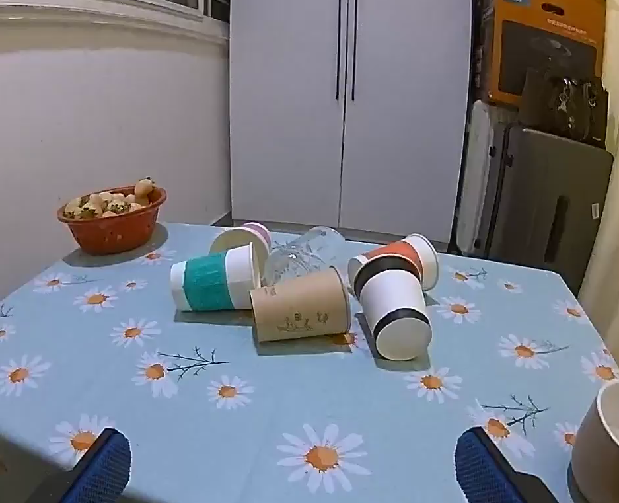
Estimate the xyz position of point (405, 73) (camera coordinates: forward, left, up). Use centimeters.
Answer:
(151.6, -38.9, 73.9)

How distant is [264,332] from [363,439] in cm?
14.0

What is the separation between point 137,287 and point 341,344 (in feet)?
0.90

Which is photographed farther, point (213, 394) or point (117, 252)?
point (117, 252)

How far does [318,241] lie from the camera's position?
1.526 ft

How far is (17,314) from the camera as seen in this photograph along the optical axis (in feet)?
1.36

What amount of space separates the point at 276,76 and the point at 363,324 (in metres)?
1.47

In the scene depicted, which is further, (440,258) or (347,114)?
(347,114)

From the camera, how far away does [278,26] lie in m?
1.54

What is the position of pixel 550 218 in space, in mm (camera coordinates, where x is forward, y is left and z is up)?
(1106, -747, 132)

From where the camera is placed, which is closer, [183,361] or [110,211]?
[183,361]

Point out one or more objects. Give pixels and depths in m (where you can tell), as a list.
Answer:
- pink cup (240, 238)
- clear glass (302, 254)
- brown paper cup (300, 313): 0.369 m
- blue daisy cloth (262, 399): 0.315 m

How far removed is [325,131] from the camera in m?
1.68

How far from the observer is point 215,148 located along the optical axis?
1.71 meters

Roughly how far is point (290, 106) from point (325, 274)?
1434 millimetres

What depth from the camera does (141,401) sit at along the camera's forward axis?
11.90 inches

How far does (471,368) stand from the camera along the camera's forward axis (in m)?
0.36

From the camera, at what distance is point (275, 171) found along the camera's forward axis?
1.78 metres
